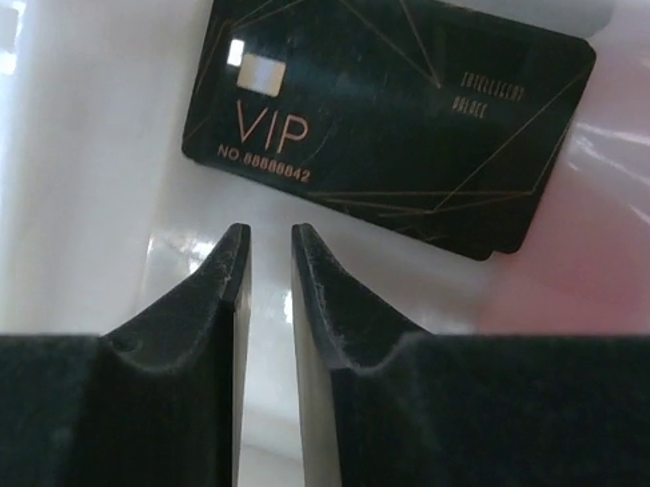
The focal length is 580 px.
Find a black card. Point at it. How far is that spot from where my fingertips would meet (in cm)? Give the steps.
Where the fingertips would meet: at (270, 235), depth ≈ 15.0 cm
Black card: at (385, 100), depth ≈ 14.5 cm
Ahead = object depth - fingertip depth = 14.5 - 15.0 = -0.5 cm
Right of the fingertips ≈ 2.9 cm
Down from the fingertips ≈ -3.4 cm
Straight-line distance = sqrt(ahead^2 + right^2 + down^2) = sqrt((-0.5)^2 + 2.9^2 + (-3.4)^2) = 4.5 cm
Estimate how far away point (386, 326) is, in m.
0.082
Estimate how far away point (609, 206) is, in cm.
15.1
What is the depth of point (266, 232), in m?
0.169
